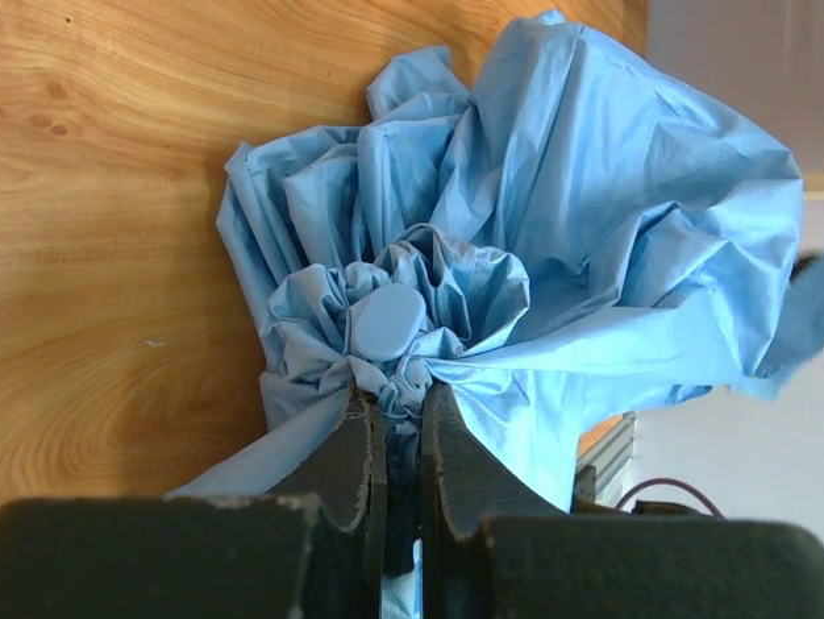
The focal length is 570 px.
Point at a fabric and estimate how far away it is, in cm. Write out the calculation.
Pixel: (566, 194)
Endpoints: (227, 248), (790, 268)
Apparent span = √((790 − 227)² + (268 − 248)²) = 563 px
Real span ≈ 20.1 cm
Depth = focal length × real span / apparent span = 570 × 20.1 / 563 = 20.3 cm
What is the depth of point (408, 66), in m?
0.282
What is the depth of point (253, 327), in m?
0.237
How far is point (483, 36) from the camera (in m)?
0.371
